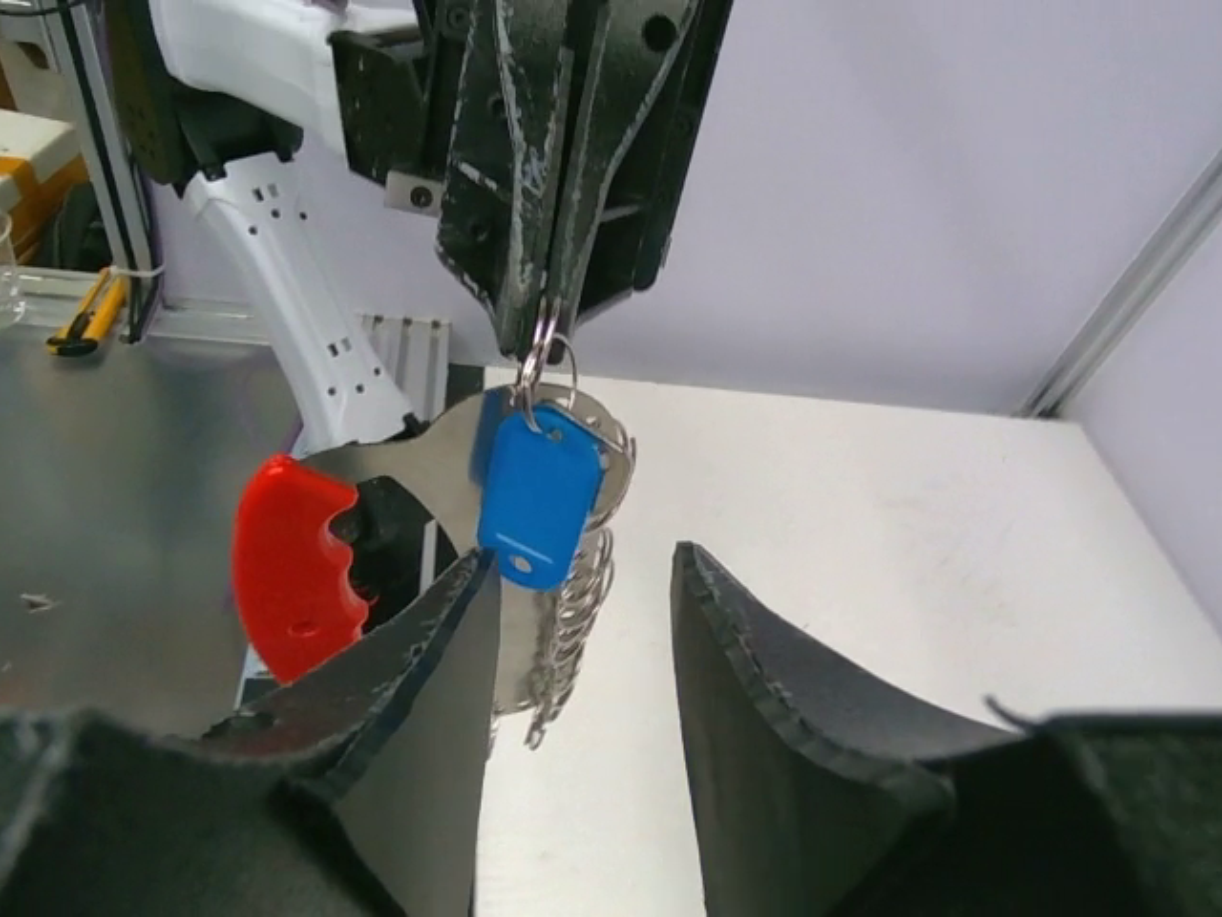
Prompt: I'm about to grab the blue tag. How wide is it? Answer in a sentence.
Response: The width across the blue tag works out to 0.8 inches.

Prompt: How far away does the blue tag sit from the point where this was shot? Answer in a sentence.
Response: The blue tag has a depth from the camera of 6.3 inches.

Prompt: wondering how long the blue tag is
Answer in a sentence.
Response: Measured along its longest side, the blue tag is about 1.4 inches.

